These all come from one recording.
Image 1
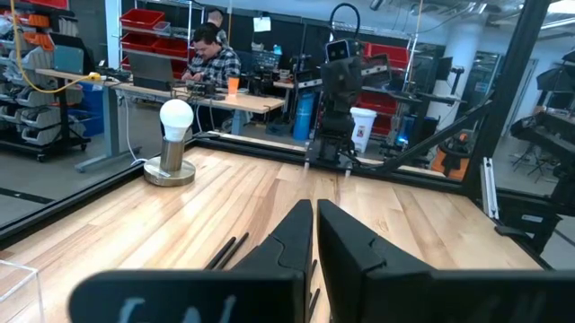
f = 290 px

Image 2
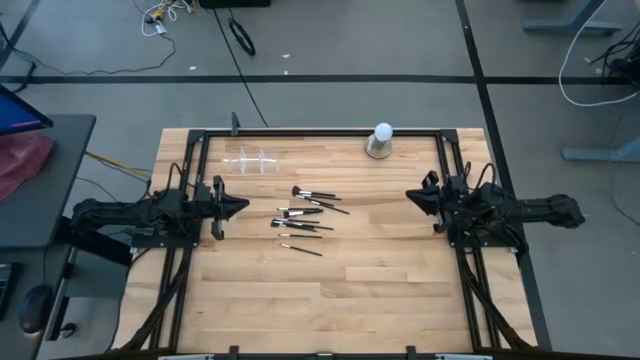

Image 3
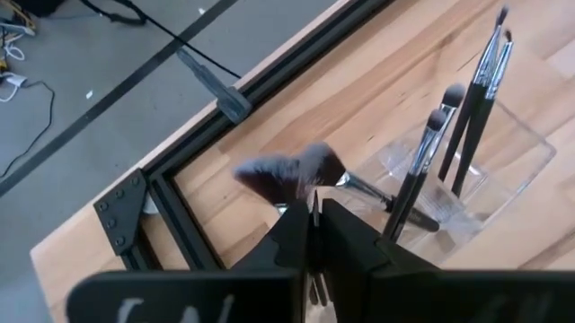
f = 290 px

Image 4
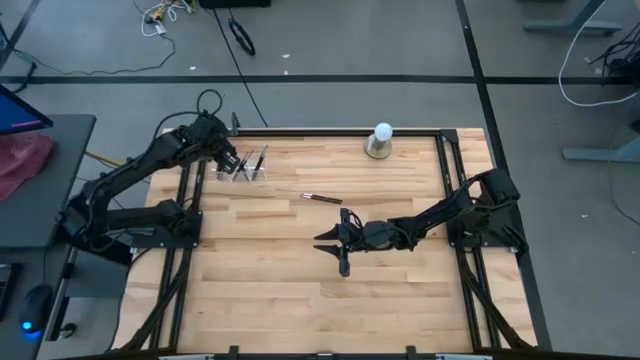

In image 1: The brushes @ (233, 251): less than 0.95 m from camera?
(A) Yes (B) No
(A) Yes
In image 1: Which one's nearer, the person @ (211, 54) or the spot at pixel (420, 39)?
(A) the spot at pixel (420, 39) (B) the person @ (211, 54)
(B) the person @ (211, 54)
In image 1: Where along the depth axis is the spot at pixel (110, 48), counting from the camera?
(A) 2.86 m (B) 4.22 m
(B) 4.22 m
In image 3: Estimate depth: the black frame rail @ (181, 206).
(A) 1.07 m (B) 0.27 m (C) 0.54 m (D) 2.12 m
(B) 0.27 m
